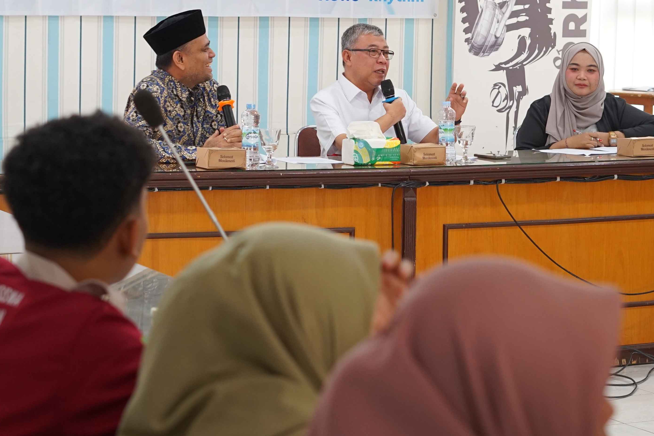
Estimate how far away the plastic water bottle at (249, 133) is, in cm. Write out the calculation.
Edges: (248, 103), (250, 169)
Actual size ≈ 22.6 cm
Size in pixels = √((250 - 248)² + (169 - 103)²) = 66 px
Focal length ≈ 1210 px
Distance = focal length × actual size / size in pixels = 1210 × 22.6 / 66 = 414.3 cm
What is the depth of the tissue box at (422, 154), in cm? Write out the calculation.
Edges: (400, 154), (445, 154)
Actual size ≈ 15.9 cm
Size in pixels = 445 - 400 = 45 px
Distance = focal length × actual size / size in pixels = 1210 × 15.9 / 45 = 427.5 cm
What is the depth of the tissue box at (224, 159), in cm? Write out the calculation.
Edges: (196, 158), (246, 158)
Actual size ≈ 16.9 cm
Size in pixels = 246 - 196 = 50 px
Distance = focal length × actual size / size in pixels = 1210 × 16.9 / 50 = 409.0 cm
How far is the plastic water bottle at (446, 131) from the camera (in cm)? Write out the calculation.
Edges: (449, 100), (445, 161)
Actual size ≈ 23.0 cm
Size in pixels = √((449 - 445)² + (161 - 100)²) = 61 px
Distance = focal length × actual size / size in pixels = 1210 × 23.0 / 61 = 456.2 cm
